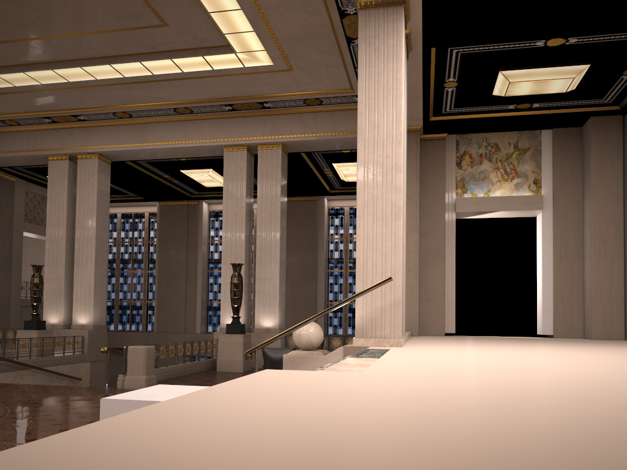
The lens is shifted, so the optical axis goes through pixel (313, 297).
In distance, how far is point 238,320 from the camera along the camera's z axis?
13977mm

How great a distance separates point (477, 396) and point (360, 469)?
63.2 inches

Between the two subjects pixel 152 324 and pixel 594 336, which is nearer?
pixel 594 336

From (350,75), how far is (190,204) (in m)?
11.9

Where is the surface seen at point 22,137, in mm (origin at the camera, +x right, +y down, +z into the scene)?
(-9092, -4984, 16846)

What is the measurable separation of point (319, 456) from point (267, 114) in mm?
14852

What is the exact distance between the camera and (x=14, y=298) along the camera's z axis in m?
19.5

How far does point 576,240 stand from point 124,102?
12.6m

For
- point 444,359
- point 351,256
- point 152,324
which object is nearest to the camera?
point 444,359

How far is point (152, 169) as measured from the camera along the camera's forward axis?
61.6 ft

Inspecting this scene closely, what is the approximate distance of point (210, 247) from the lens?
2347cm

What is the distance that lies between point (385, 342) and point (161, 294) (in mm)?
16858

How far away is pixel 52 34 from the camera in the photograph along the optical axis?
11.7 metres

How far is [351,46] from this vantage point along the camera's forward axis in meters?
11.6

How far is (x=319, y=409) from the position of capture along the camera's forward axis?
2.39 meters

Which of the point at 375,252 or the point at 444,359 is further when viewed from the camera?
the point at 375,252

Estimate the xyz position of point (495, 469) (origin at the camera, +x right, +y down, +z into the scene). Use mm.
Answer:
(496, 469, 1469)

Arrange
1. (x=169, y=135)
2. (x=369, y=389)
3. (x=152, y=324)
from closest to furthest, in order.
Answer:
(x=369, y=389) < (x=169, y=135) < (x=152, y=324)

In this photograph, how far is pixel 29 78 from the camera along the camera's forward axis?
44.5 feet

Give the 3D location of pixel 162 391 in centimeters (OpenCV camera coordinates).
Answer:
(-112, 71, 400)

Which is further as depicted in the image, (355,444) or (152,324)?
(152,324)

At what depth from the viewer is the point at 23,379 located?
44.0 feet

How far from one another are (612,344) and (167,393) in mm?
9365
